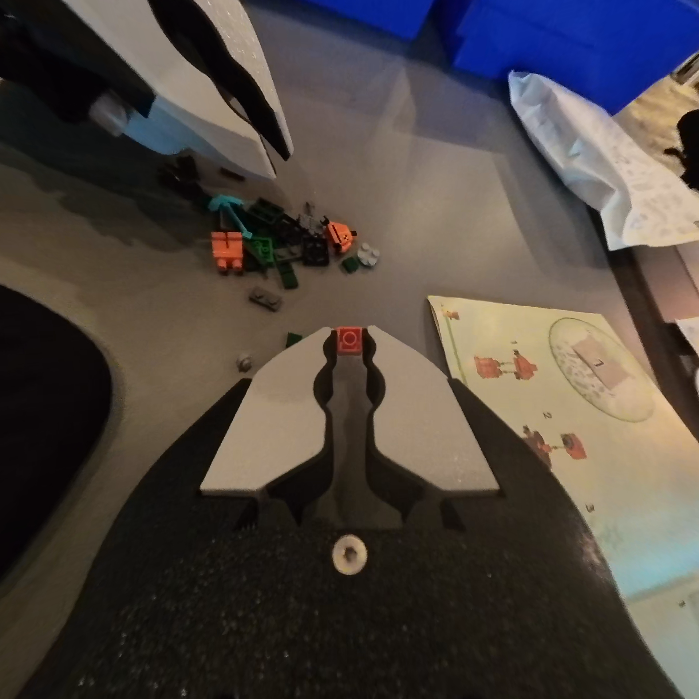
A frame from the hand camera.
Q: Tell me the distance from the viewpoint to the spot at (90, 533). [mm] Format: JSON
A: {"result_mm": 112}
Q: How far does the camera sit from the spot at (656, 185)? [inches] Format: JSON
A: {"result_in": 12.0}
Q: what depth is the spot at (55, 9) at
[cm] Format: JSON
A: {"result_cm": 9.0}
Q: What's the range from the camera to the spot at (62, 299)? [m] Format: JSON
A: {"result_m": 0.133}
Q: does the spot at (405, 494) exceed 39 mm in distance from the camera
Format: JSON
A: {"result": true}
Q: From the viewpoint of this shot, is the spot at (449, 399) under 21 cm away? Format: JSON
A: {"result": true}
